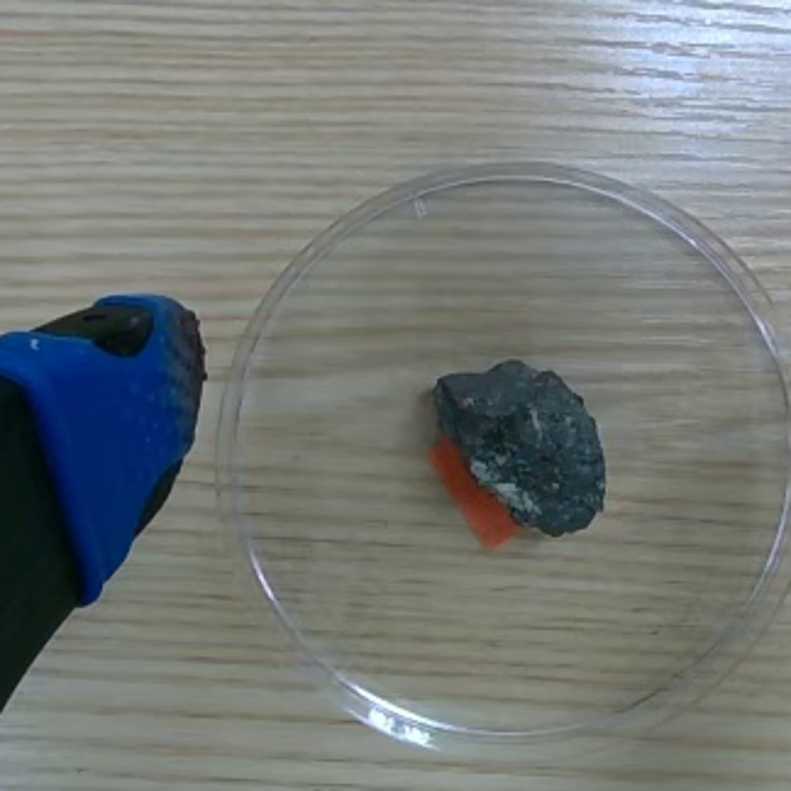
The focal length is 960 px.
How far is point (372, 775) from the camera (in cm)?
15.7
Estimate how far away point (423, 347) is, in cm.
15.7
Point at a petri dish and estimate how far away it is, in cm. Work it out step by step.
Pixel: (540, 645)
Edges: (355, 210), (684, 704)
Apparent size = sqrt((684 - 355)^2 + (704 - 210)^2) = 594 px
Physical size ≈ 9.8 cm
Depth = focal length * physical size / apparent size = 960 * 9.8 / 594 = 15.8 cm
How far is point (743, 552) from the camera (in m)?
0.156
